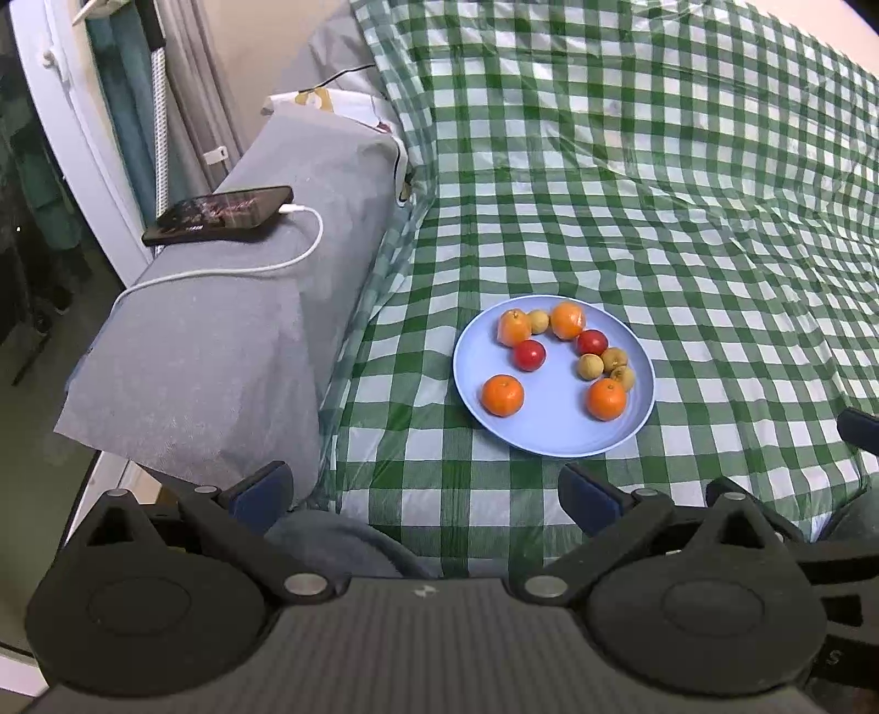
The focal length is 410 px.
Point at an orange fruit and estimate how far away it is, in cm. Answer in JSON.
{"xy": [501, 395], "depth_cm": 34.7}
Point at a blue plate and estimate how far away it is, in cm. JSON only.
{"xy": [554, 422], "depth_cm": 35.3}
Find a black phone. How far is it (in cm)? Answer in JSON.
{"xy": [236, 214], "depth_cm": 31.8}
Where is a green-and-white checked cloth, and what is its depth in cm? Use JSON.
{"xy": [676, 167], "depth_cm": 57.9}
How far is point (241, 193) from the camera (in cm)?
34.5
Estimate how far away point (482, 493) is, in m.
0.322
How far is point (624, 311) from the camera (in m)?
0.443
